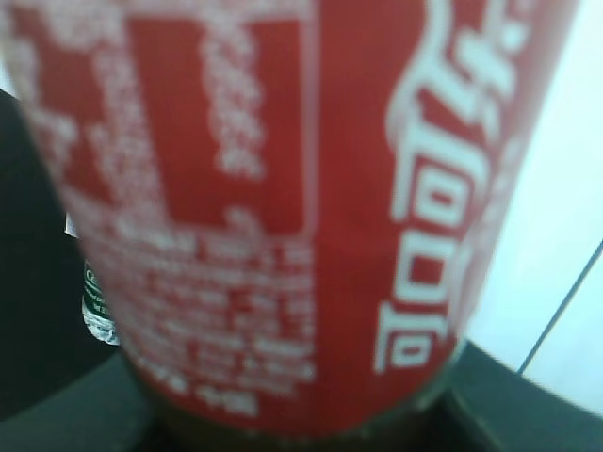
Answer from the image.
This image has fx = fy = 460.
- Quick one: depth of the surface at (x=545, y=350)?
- About 33.1 centimeters
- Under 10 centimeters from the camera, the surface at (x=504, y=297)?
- No
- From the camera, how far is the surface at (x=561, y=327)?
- About 33.5 centimeters
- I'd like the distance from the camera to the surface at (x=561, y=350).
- About 33.0 centimeters
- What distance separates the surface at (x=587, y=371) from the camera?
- About 32.3 centimeters
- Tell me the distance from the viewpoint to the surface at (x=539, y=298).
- About 33.4 centimeters
